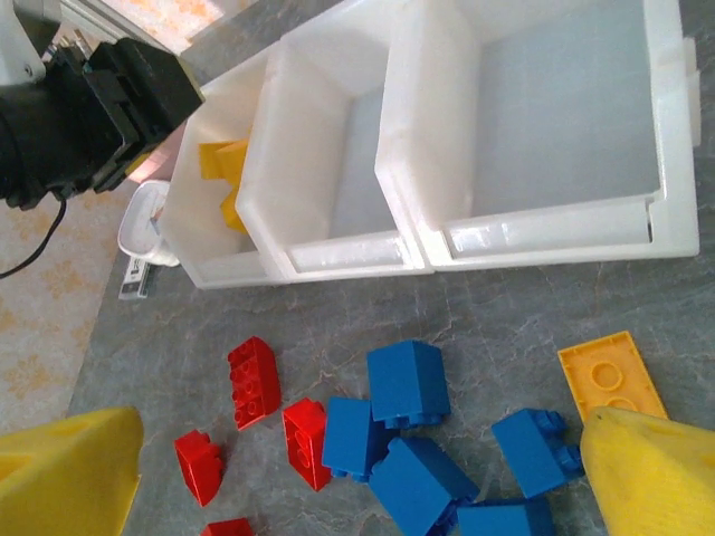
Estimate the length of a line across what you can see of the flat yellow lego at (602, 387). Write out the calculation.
Physical size ≈ 3.2 cm
Endpoints: (574, 398), (647, 371)
Size in the image = √((647 - 574)² + (398 - 371)²) = 78 px
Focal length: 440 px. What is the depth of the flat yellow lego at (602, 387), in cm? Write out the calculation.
Depth = focal length · physical size / size in the image = 440 · 3.2 / 78 = 18.1 cm
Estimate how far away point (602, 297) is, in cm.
21.4
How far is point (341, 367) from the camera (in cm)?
30.3
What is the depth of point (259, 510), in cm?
31.1
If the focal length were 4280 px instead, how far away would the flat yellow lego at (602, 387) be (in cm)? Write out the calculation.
Depth = focal length · physical size / size in the image = 4280 · 3.2 / 78 = 175.6 cm
